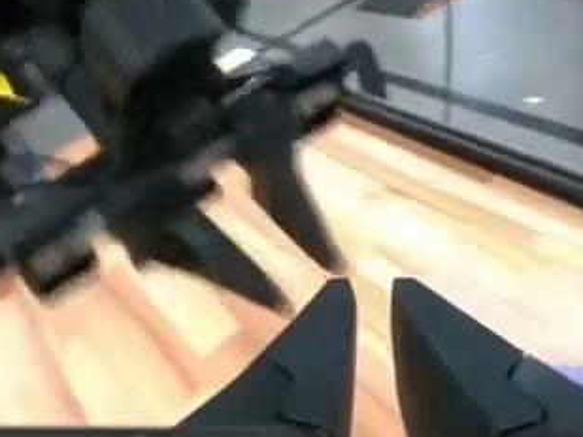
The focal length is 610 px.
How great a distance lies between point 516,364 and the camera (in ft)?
0.238

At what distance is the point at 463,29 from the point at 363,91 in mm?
2083

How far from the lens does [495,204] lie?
0.516m

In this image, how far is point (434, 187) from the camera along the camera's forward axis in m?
0.556

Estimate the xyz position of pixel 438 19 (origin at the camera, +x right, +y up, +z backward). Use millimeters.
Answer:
(674, 907, -2722)

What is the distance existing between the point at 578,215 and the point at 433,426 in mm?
446

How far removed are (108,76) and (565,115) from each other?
194.5cm

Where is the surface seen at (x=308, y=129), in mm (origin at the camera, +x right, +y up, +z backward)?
(9, 46, -309)

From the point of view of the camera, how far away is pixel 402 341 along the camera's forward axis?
0.095 meters

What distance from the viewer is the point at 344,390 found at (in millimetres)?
69

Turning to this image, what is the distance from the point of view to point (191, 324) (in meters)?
0.521

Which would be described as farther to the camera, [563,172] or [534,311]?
[563,172]

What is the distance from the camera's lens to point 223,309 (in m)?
0.523

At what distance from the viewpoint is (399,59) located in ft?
8.371

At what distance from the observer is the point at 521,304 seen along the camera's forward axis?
1.414 ft

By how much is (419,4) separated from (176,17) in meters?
2.917

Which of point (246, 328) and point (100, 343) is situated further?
point (100, 343)

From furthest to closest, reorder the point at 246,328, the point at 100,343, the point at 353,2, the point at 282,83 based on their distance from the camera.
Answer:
the point at 353,2 → the point at 100,343 → the point at 246,328 → the point at 282,83

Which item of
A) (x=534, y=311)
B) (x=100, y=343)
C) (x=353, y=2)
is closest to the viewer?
(x=534, y=311)

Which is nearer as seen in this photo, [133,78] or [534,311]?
[133,78]

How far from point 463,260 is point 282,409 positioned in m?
0.440

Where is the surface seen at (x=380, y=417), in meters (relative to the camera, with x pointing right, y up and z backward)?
(0.058, -0.129, -0.400)
